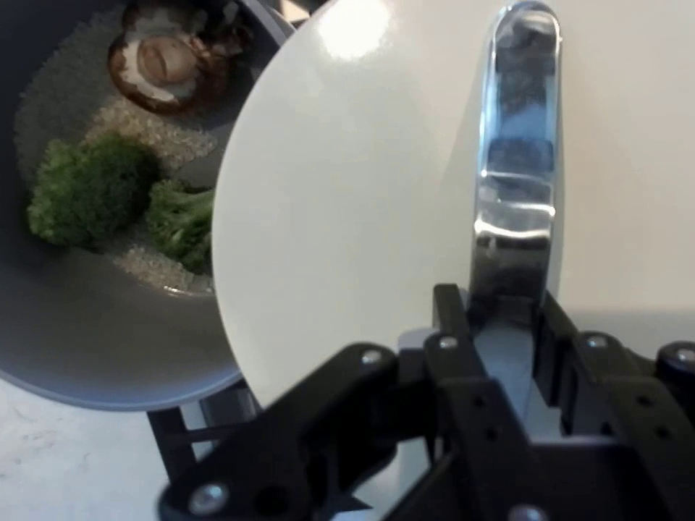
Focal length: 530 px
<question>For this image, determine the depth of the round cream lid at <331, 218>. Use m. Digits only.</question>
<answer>0.185</answer>
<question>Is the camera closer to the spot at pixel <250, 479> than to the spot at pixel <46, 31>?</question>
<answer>yes</answer>
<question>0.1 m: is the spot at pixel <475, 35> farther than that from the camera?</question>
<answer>yes</answer>
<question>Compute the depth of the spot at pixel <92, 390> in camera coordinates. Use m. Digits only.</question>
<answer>0.260</answer>
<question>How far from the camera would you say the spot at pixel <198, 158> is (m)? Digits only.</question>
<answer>0.321</answer>
